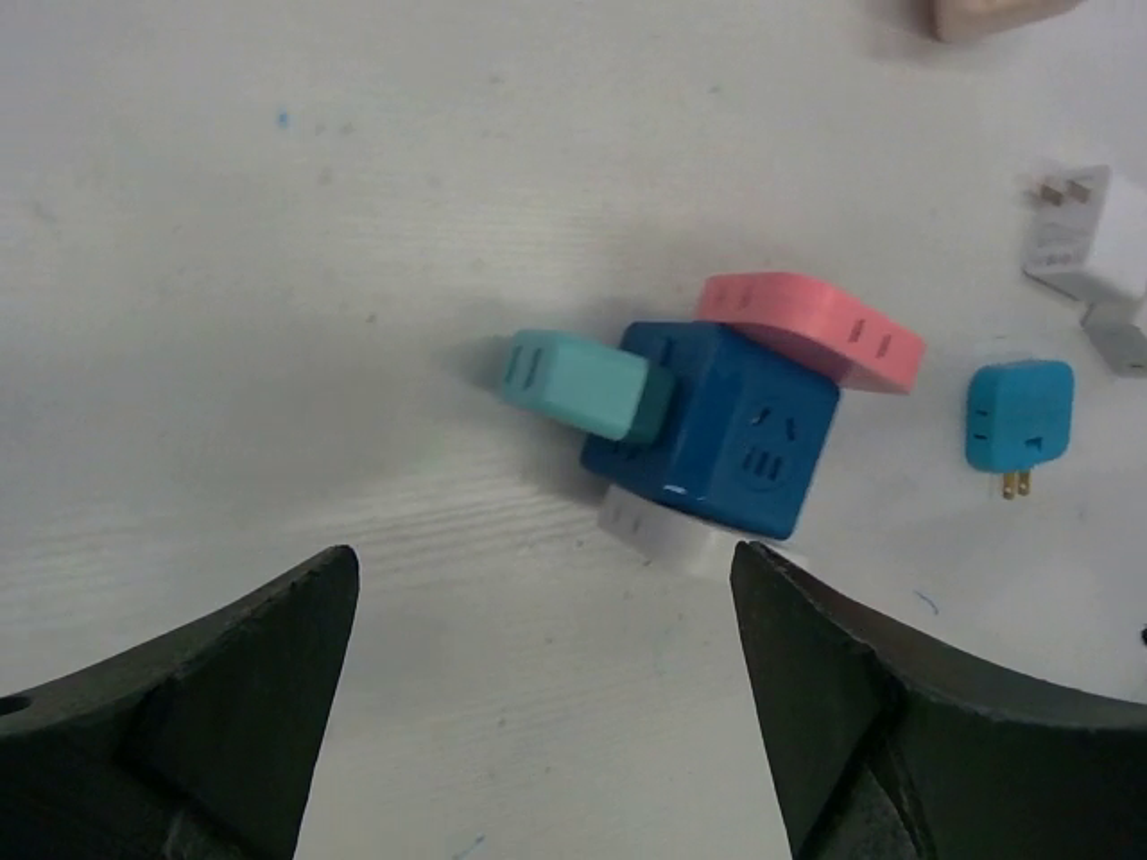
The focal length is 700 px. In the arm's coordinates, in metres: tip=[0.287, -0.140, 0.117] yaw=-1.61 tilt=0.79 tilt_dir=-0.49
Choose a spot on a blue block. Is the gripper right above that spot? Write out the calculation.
Blue block: at (735, 455)
Going straight down, the gripper lands at: (433, 464)
Offset right in the picture ≈ 0.084 m
Offset up in the picture ≈ 0.007 m
Picture right, in the arm's axes = (cos(yaw), sin(yaw)) = (cos(-1.61), sin(-1.61)) = (-0.039, -0.999)
Picture up, in the arm's axes = (-sin(yaw), cos(yaw)) = (0.999, -0.039)
Move = offset right × picture right + offset up × picture up = 0.084 × (-0.039, -0.999) + 0.007 × (0.999, -0.039) = (0.004, -0.084) m
Goal = tip + move = (0.287, -0.140) + (0.004, -0.084) = (0.291, -0.224) m
Distance to move = √(0.004² + (-0.084)²) = 0.084 m
Lined up (within 0.02 m)? 0.084 ≥ 0.02, so no
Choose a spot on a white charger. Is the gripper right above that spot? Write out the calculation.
White charger: at (678, 541)
Going straight down, the gripper lands at: (433, 464)
Offset right in the picture ≈ 0.060 m
Offset up in the picture ≈ -0.017 m
Picture right, in the arm's axes = (cos(yaw), sin(yaw)) = (cos(-1.61), sin(-1.61)) = (-0.039, -0.999)
Picture up, in the arm's axes = (-sin(yaw), cos(yaw)) = (0.999, -0.039)
Move = offset right × picture right + offset up × picture up = 0.060 × (-0.039, -0.999) + (-0.017) × (0.999, -0.039) = (-0.019, -0.059) m
Goal = tip + move = (0.287, -0.140) + (-0.019, -0.059) = (0.268, -0.199) m
Distance to move = √((-0.019)² + (-0.059)²) = 0.062 m
Lined up (within 0.02 m)? 0.062 ≥ 0.02, so no
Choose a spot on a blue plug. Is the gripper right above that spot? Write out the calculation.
Blue plug: at (1022, 402)
Going straight down, the gripper lands at: (433, 464)
Offset right in the picture ≈ 0.298 m
Offset up in the picture ≈ 0.014 m
Picture right, in the arm's axes = (cos(yaw), sin(yaw)) = (cos(-1.61), sin(-1.61)) = (-0.039, -0.999)
Picture up, in the arm's axes = (-sin(yaw), cos(yaw)) = (0.999, -0.039)
Move = offset right × picture right + offset up × picture up = 0.298 × (-0.039, -0.999) + 0.014 × (0.999, -0.039) = (0.002, -0.298) m
Goal = tip + move = (0.287, -0.140) + (0.002, -0.298) = (0.289, -0.438) m
Distance to move = √(0.002² + (-0.298)²) = 0.298 m
Lined up (within 0.02 m)? 0.298 ≥ 0.02, so no
